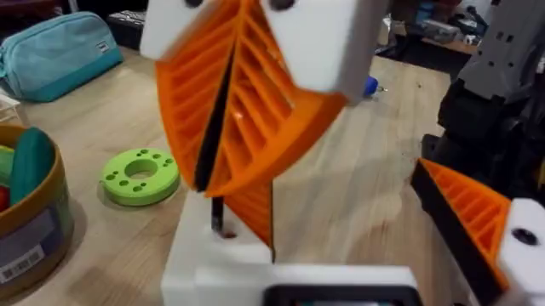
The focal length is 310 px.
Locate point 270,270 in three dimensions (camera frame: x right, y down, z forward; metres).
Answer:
(0.000, 0.038, 0.104)

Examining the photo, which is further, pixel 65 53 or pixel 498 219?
pixel 65 53

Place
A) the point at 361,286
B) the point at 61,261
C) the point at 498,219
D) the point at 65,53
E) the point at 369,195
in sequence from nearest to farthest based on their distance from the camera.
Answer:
the point at 361,286 < the point at 498,219 < the point at 61,261 < the point at 369,195 < the point at 65,53

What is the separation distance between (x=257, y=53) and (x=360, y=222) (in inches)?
11.96

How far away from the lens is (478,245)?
0.553 ft

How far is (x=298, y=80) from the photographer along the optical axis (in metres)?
0.11

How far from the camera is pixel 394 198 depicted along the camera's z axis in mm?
418

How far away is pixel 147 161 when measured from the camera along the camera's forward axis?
0.39 m

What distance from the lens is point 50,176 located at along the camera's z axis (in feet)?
0.80

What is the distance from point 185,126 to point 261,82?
0.141ft

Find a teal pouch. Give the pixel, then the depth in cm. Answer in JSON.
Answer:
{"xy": [55, 51], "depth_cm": 50.5}

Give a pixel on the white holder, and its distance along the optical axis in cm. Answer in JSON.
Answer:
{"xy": [220, 260], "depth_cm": 11.5}

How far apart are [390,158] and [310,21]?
1.401 feet

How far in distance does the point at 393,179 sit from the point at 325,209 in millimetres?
130

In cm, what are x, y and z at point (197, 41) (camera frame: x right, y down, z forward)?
(-3.3, -5.2, 14.0)

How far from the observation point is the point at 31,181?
0.812ft

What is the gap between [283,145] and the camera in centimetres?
11.7

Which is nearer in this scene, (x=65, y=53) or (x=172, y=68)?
(x=172, y=68)

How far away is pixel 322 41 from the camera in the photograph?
0.10 m
